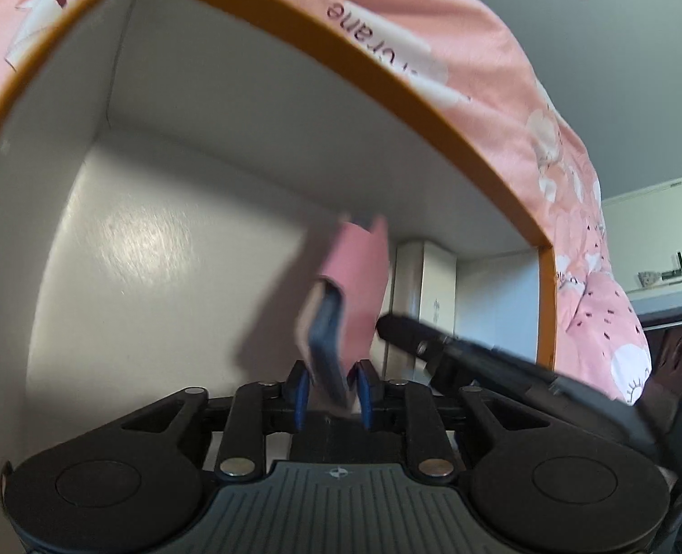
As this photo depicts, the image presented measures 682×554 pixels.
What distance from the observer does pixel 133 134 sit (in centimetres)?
13.4

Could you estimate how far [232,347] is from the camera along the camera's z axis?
0.157 meters

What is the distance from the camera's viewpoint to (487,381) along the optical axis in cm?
12.1

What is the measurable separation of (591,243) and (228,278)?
0.869m

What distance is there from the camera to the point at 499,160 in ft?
0.998

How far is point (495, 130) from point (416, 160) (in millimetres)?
213

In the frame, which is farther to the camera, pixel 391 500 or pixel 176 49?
pixel 176 49

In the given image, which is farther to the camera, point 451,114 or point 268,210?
point 451,114

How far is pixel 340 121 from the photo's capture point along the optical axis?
12.8cm

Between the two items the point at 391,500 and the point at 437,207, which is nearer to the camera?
the point at 391,500

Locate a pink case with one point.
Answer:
[359, 276]

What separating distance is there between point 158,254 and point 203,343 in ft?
0.154

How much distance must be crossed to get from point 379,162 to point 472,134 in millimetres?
185

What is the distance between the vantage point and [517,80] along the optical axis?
0.320 m

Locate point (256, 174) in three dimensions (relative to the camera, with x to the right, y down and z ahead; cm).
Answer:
(-4.6, -5.6, 17.4)

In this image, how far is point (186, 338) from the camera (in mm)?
143

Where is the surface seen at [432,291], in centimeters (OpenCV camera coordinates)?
(6.2, 1.0, 22.6)

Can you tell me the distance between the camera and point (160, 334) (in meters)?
0.135
